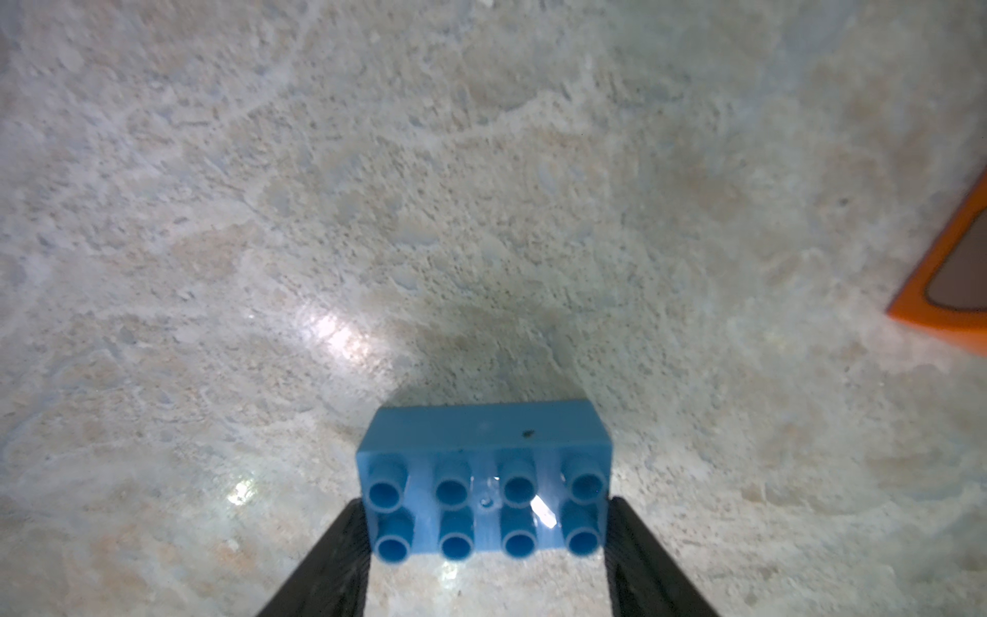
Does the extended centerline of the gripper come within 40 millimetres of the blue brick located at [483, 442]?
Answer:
yes
